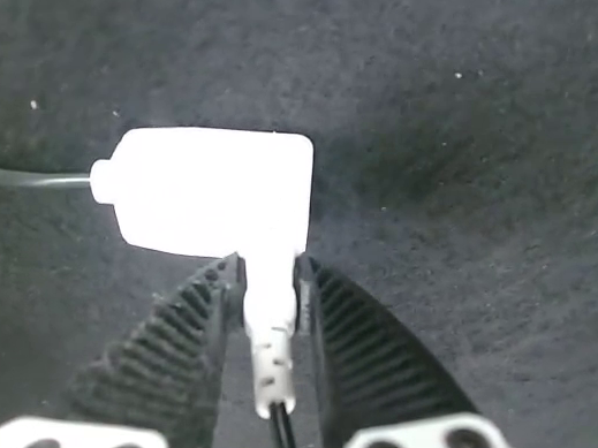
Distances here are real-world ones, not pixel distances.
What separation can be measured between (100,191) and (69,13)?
0.147ft

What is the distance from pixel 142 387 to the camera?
3.48 inches

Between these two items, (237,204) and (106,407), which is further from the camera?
(237,204)

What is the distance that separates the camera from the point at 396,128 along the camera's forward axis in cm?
13.0

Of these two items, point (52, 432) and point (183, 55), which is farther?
point (183, 55)

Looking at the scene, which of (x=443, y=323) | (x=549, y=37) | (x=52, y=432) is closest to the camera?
(x=52, y=432)

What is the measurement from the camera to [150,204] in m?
0.136

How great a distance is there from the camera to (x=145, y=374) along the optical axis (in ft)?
0.299

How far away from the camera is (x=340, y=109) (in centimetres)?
12.7

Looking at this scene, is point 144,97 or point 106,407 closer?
point 106,407

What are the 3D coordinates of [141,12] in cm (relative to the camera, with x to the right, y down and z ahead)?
(-3.5, -4.7, 11.5)

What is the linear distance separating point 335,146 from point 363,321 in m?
0.049

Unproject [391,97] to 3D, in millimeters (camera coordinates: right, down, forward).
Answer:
(22, -30, 124)

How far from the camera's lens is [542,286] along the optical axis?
0.162m

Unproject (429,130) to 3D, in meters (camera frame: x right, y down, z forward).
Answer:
(0.032, -0.023, 0.129)

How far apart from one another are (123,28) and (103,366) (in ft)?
0.243

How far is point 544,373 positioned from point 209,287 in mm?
135

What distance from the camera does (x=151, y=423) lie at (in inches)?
3.21

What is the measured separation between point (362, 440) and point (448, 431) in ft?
0.043

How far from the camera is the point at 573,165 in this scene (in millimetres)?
133

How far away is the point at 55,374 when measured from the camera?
0.704 feet

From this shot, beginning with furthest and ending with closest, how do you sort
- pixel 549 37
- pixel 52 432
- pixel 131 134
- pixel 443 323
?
pixel 443 323 > pixel 131 134 > pixel 549 37 > pixel 52 432
